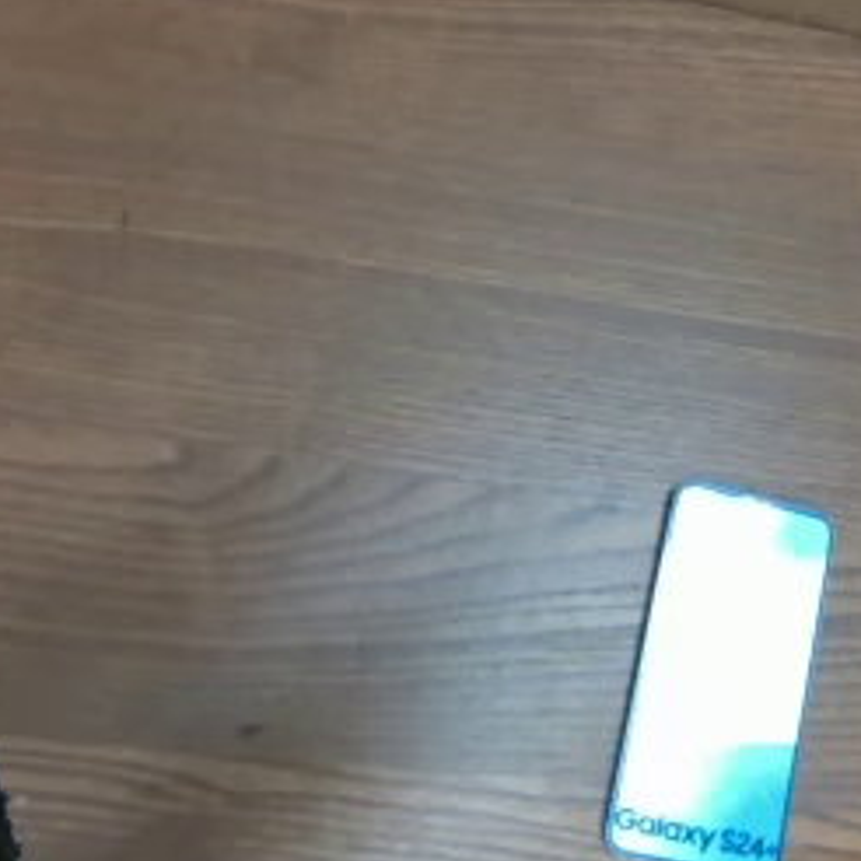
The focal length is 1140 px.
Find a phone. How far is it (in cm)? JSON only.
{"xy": [729, 638], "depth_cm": 49.1}
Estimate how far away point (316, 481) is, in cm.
47.7
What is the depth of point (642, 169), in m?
0.54
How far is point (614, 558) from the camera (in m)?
0.50
